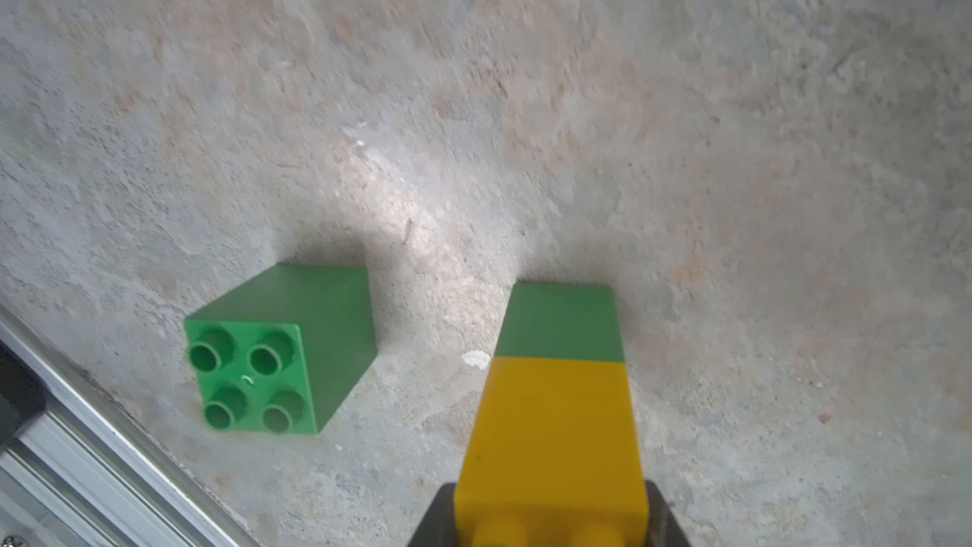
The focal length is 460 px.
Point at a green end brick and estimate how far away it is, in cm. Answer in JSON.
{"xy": [283, 339], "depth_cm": 11.4}
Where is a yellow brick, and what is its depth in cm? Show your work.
Pixel: (552, 513)
Edge pixels: (455, 491), (644, 491)
Span in pixels = 644 - 455 = 189 px
Physical span ≈ 3.2 cm
Depth = focal length × physical span / span in pixels = 460 × 3.2 / 189 = 7.8 cm
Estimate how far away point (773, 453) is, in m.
0.153
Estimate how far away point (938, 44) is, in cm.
11.5
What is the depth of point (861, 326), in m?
0.137
